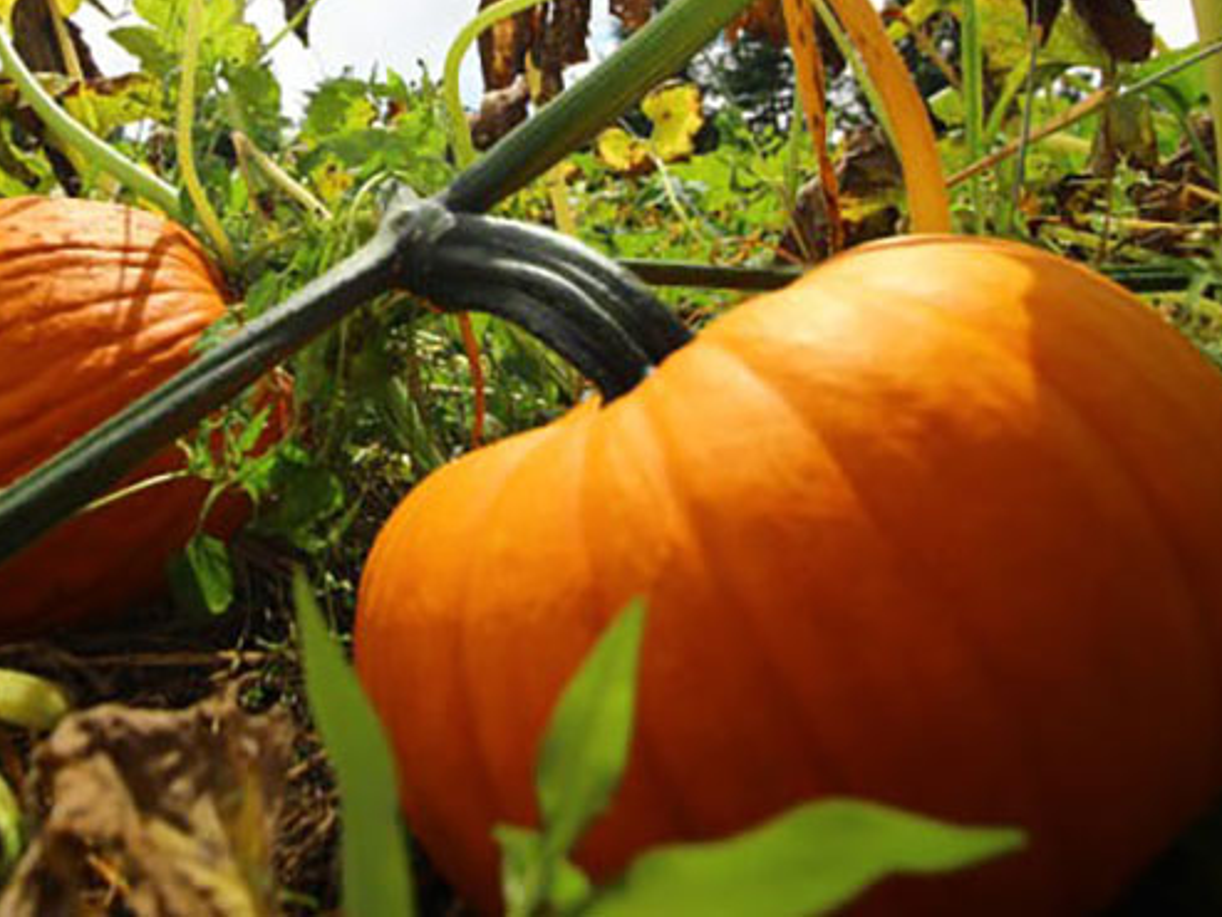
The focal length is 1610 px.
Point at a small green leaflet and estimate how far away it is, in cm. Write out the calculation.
Location: (794, 863)
Endpoints: (581, 913), (1017, 833)
Apparent size = sqrt((1017 - 581)^2 + (913 - 833)^2) = 443 px
Real size ≈ 9.9 cm
Depth = focal length * real size / apparent size = 1610 * 9.9 / 443 = 36.0 cm
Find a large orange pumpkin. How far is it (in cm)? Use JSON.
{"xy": [861, 581], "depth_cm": 49.9}
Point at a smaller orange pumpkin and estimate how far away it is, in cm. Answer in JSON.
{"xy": [28, 382], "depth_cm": 89.5}
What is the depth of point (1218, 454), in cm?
53.2
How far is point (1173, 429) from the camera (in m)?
0.531
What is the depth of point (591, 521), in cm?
53.6
